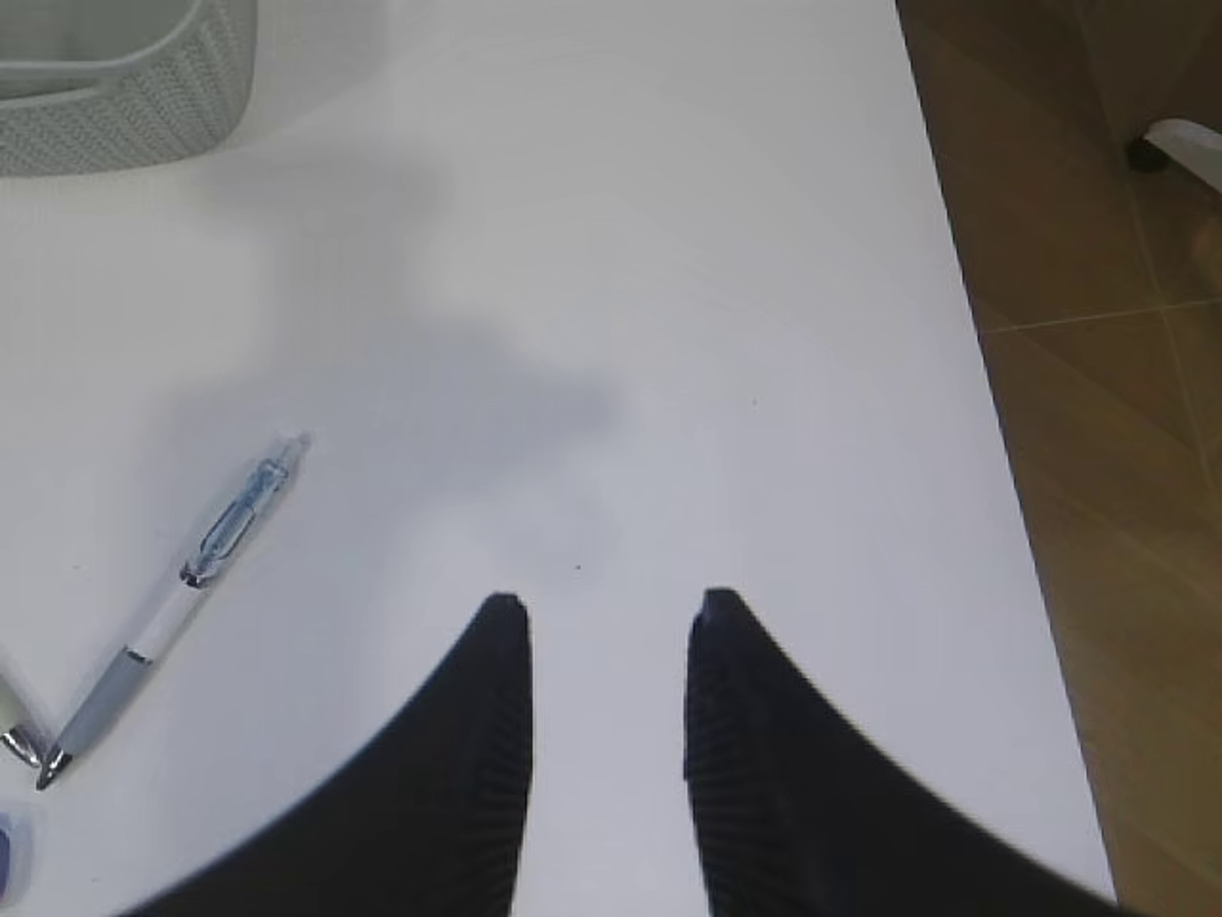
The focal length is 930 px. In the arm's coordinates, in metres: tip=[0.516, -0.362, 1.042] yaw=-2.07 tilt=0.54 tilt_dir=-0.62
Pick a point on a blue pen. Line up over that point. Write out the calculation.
Blue pen: at (182, 595)
Going straight down, the gripper lands at: (545, 557)
Offset right in the picture ≈ -0.135 m
Offset up in the picture ≈ -0.012 m
Picture right, in the arm's axes = (cos(yaw), sin(yaw)) = (cos(-2.07), sin(-2.07)) = (-0.479, -0.878)
Picture up, in the arm's axes = (-sin(yaw), cos(yaw)) = (0.878, -0.479)
Move = offset right · picture right + offset up · picture up = -0.135 · (-0.479, -0.878) + (-0.012) · (0.878, -0.479) = (0.054, 0.124) m
Goal = tip + move = (0.516, -0.362) + (0.054, 0.124) = (0.570, -0.238) m
Distance to move = √(0.054² + 0.124²) = 0.135 m
Lined up to begin with (within 0.02 m)? 0.135 ≥ 0.02, so no
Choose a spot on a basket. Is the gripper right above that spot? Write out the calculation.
Basket: at (115, 98)
Going straight down, the gripper lands at: (545, 557)
Offset right in the picture ≈ -0.149 m
Offset up in the picture ≈ 0.159 m
Picture right, in the arm's axes = (cos(yaw), sin(yaw)) = (cos(-2.07), sin(-2.07)) = (-0.479, -0.878)
Picture up, in the arm's axes = (-sin(yaw), cos(yaw)) = (0.878, -0.479)
Move = offset right · picture right + offset up · picture up = -0.149 · (-0.479, -0.878) + 0.159 · (0.878, -0.479) = (0.211, 0.055) m
Goal = tip + move = (0.516, -0.362) + (0.211, 0.055) = (0.727, -0.307) m
Distance to move = √(0.211² + 0.055²) = 0.218 m
Lined up (within 0.02 m)? 0.218 ≥ 0.02, so no
